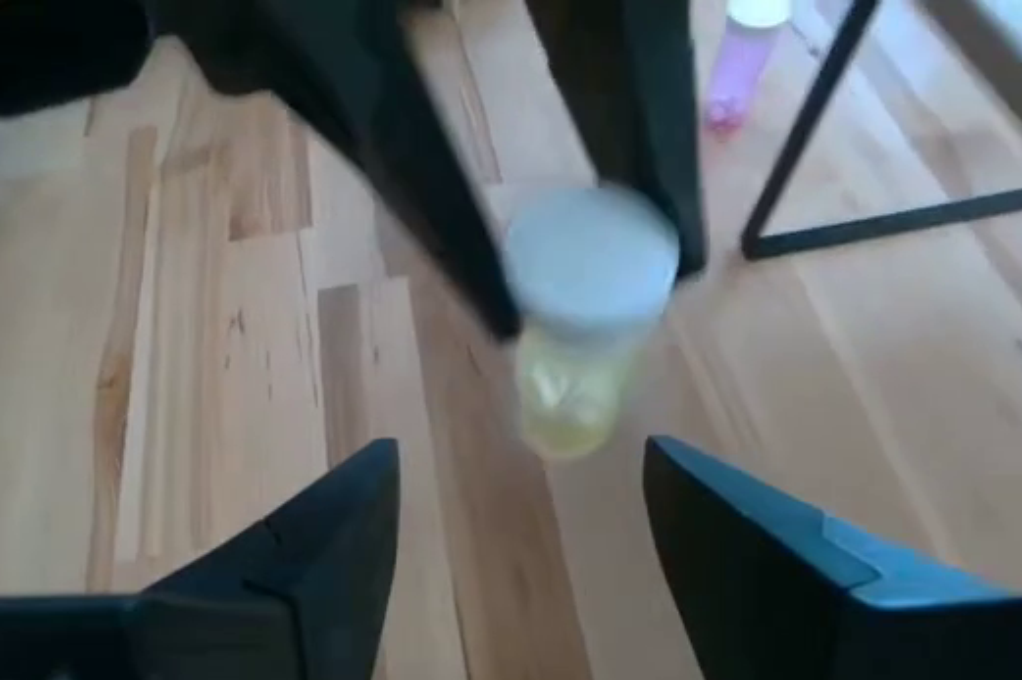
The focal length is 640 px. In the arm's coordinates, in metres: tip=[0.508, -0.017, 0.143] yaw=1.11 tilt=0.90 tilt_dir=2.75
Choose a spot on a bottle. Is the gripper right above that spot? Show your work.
Bottle: pixel (579, 322)
Where the gripper would land: (533, 607)
Offset right in the picture: about 0.007 m
Offset up in the picture: about 0.013 m
Picture right, in the arm's axes = (cos(yaw), sin(yaw)) = (cos(1.11), sin(1.11)) = (0.445, 0.896)
Picture up, in the arm's axes = (-sin(yaw), cos(yaw)) = (-0.896, 0.445)
Move = offset right * picture right + offset up * picture up = 0.007 * (0.445, 0.896) + 0.013 * (-0.896, 0.445) = (-0.009, 0.012) m
New position = tip + move = (0.508, -0.017) + (-0.009, 0.012) = (0.499, -0.005) m
Distance to move = sqrt((-0.009)^2 + 0.012^2) = 0.015 m
Lined up (within 0.02 m)? 0.015 < 0.02, so yes
